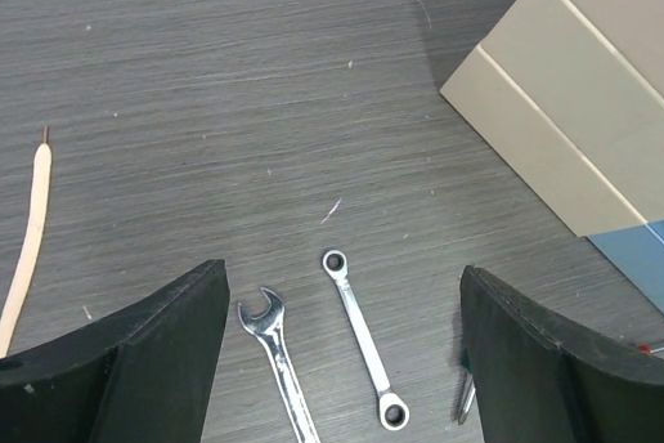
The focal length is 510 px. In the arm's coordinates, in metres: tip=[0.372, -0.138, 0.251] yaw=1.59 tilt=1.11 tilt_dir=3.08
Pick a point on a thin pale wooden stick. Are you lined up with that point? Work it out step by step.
Thin pale wooden stick: at (26, 246)
Where the gripper would land if lowered straight down: (290, 307)
Error right in the picture ~ -0.184 m
Error up in the picture ~ 0.037 m
Picture right, in the arm's axes = (cos(yaw), sin(yaw)) = (cos(1.59), sin(1.59)) = (-0.019, 1.000)
Picture up, in the arm's axes = (-sin(yaw), cos(yaw)) = (-1.000, -0.019)
Move = error right * picture right + error up * picture up = -0.184 * (-0.019, 1.000) + 0.037 * (-1.000, -0.019) = (-0.034, -0.185) m
Target = tip + move = (0.372, -0.138) + (-0.034, -0.185) = (0.338, -0.323) m
Length of the move = sqrt((-0.034)**2 + (-0.185)**2) = 0.188 m
Lined up (within 0.02 m)? 0.188 >= 0.02, so no
